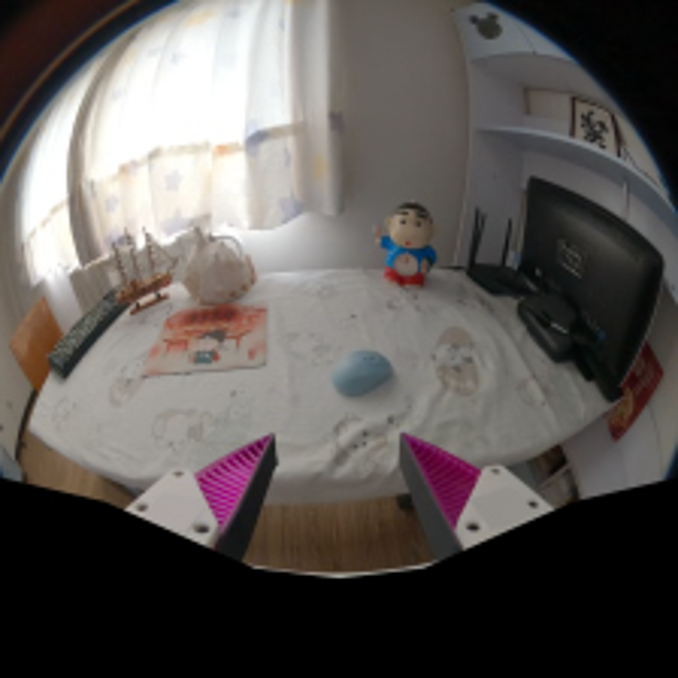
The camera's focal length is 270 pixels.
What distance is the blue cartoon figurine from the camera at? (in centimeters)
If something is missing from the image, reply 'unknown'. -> 57.9cm
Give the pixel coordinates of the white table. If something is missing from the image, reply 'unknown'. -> <304, 410>
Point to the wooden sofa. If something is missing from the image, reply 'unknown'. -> unknown
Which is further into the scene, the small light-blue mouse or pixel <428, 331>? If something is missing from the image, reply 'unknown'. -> pixel <428, 331>
